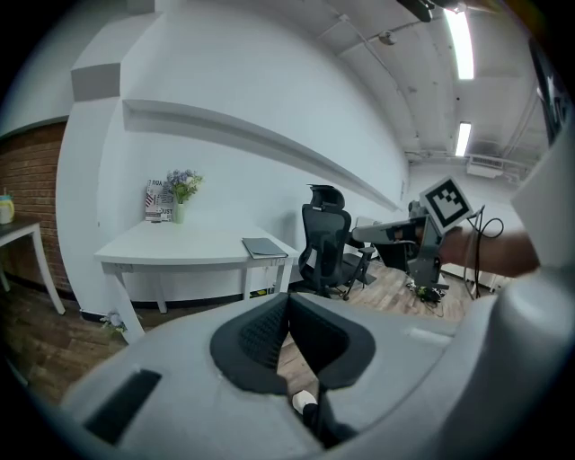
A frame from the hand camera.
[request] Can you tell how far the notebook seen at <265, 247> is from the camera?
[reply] 59.2cm
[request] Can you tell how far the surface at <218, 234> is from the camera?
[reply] 70.4cm
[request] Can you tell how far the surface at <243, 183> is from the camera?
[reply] 98.5cm
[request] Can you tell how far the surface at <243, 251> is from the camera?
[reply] 53.7cm
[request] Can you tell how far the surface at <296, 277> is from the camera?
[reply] 153.8cm
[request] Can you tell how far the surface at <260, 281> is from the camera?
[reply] 128.7cm
